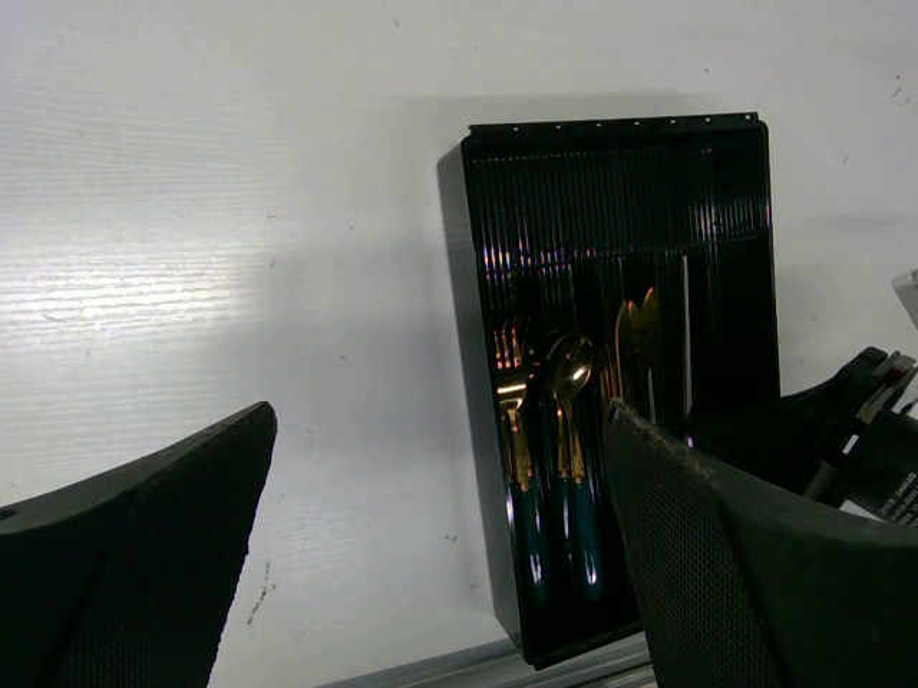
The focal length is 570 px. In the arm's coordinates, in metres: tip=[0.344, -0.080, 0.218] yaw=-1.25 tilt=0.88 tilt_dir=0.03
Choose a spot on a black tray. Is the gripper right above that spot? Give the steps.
Black tray: at (581, 215)
Going straight down, the gripper lands at: (338, 360)
Offset right in the image ≈ 0.160 m
Offset up in the image ≈ 0.097 m
Image right, in the arm's axes = (cos(yaw), sin(yaw)) = (cos(-1.25), sin(-1.25)) = (0.315, -0.949)
Image up, in the arm's axes = (-sin(yaw), cos(yaw)) = (0.949, 0.315)
Move = offset right · image right + offset up · image up = 0.160 · (0.315, -0.949) + 0.097 · (0.949, 0.315) = (0.142, -0.121) m
Target = tip + move = (0.344, -0.080) + (0.142, -0.121) = (0.486, -0.201) m
Distance to move = √(0.142² + (-0.121)²) = 0.187 m
Lined up (within 0.02 m)? 0.187 ≥ 0.02, so no
